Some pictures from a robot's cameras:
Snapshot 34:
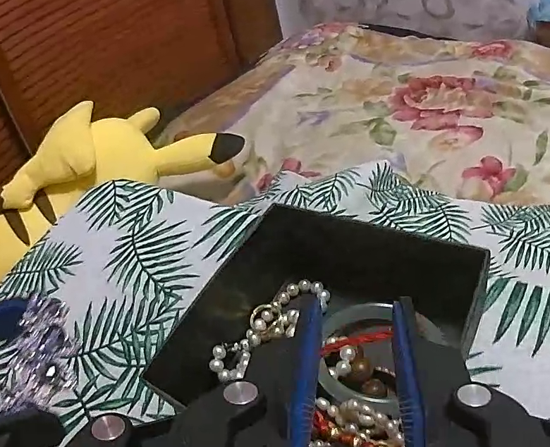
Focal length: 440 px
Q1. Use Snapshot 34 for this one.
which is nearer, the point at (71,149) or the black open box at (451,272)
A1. black open box at (451,272)

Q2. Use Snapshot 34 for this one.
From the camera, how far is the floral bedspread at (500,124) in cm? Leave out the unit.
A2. 81.9

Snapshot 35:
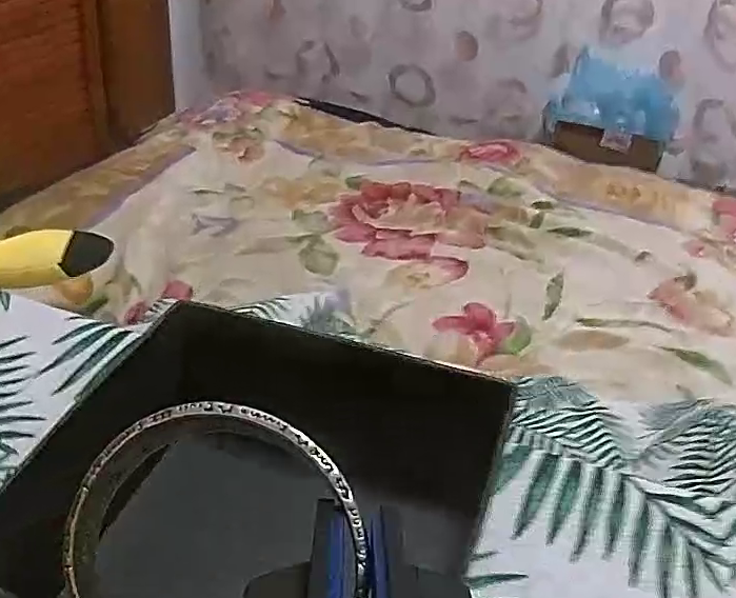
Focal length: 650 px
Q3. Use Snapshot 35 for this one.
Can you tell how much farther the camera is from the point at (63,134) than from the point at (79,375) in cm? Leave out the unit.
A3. 87.3

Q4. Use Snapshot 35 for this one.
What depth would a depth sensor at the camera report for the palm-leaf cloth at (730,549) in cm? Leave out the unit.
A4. 20.9

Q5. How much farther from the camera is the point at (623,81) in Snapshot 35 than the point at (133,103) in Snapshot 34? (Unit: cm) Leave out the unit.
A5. 63.1

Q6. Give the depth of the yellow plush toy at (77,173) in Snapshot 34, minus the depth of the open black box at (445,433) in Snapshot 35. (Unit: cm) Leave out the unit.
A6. 44.6

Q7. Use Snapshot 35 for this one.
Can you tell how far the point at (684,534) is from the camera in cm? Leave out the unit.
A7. 21.6

